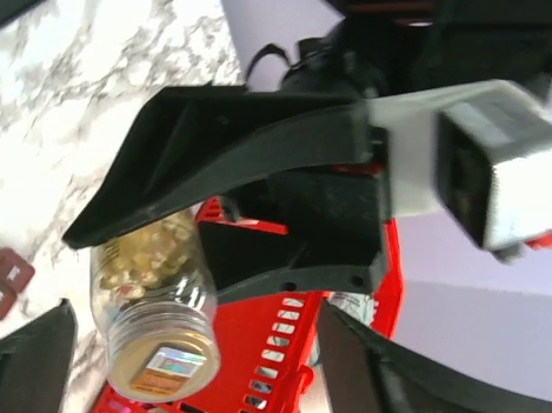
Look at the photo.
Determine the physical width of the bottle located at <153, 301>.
0.046 metres.
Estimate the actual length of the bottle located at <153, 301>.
0.068 metres.
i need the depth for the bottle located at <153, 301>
0.162 metres.
